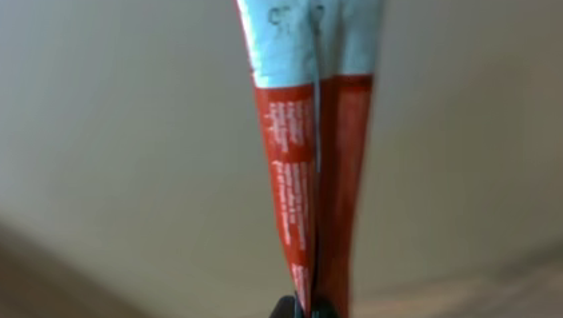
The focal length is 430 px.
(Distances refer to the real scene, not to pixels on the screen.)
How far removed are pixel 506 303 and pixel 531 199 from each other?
0.083m

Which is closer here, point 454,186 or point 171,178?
point 454,186

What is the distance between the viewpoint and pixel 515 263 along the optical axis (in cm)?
26.3

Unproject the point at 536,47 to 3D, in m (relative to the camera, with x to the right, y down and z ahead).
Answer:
(0.099, -0.043, 0.161)

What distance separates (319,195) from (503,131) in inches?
5.94

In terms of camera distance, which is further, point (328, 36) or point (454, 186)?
point (454, 186)

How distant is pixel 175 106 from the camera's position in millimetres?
303

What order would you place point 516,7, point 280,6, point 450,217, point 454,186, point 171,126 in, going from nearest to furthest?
point 280,6
point 516,7
point 454,186
point 450,217
point 171,126

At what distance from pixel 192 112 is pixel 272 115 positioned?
23.4cm

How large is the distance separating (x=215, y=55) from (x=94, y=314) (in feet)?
2.784

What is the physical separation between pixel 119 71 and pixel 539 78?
0.255 metres

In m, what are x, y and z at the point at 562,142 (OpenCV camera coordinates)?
(0.126, -0.007, 0.186)

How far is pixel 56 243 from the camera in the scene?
0.824 metres

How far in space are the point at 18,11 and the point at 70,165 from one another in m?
0.212

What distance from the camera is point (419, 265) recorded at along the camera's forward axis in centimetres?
31.0

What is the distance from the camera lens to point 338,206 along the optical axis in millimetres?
83

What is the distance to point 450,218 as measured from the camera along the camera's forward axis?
25.8 centimetres

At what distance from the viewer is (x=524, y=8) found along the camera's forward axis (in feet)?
0.502

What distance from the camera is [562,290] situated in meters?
0.235

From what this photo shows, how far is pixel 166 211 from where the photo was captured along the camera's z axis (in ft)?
1.505

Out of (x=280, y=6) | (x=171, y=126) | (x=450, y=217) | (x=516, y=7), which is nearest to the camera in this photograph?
(x=280, y=6)

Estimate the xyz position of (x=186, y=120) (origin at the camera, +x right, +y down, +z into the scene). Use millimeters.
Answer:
(-67, -27, 312)

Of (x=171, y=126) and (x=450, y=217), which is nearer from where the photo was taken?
(x=450, y=217)
